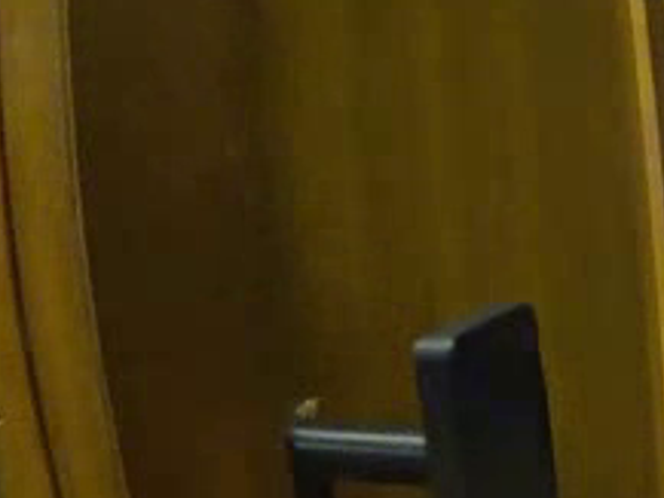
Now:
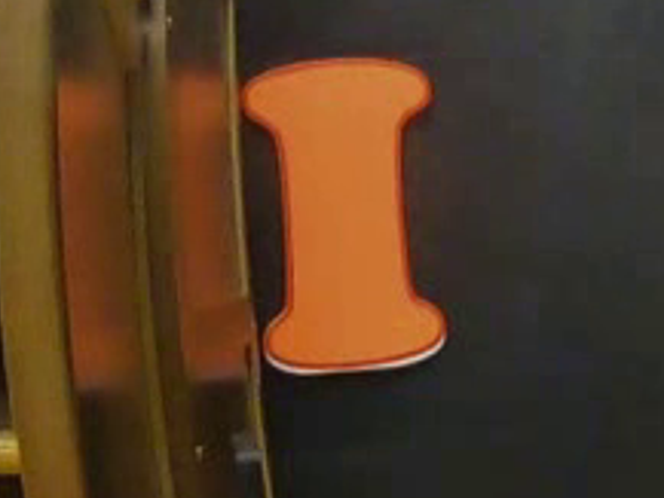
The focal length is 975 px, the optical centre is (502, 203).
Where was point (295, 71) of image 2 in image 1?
out of view
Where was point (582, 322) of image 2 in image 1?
out of view
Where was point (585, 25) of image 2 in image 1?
out of view
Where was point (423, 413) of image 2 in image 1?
out of view
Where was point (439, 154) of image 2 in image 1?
out of view
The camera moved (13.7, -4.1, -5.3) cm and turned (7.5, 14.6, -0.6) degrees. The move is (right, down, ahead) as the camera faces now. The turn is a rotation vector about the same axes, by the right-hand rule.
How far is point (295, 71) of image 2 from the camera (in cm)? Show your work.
Same point in image 1: out of view, so can't triangulate
Depth: about 93.0 cm
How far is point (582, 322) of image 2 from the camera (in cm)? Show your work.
Same point in image 1: out of view, so can't triangulate
Depth: about 95.7 cm
